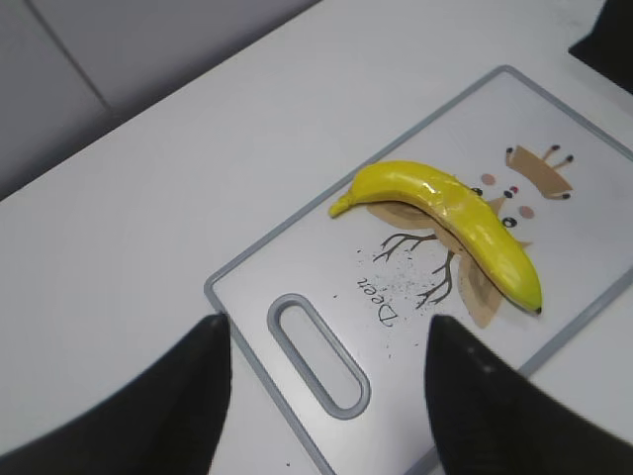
Compared with the point at column 291, row 275, is the point at column 565, row 21 farther from the camera? -> yep
Depth of the point at column 531, row 398 from the viewer? -> The camera is 8.3 centimeters from the point at column 531, row 398.
Pick the farther one: the point at column 207, row 37 or the point at column 363, row 278. -> The point at column 207, row 37 is more distant.
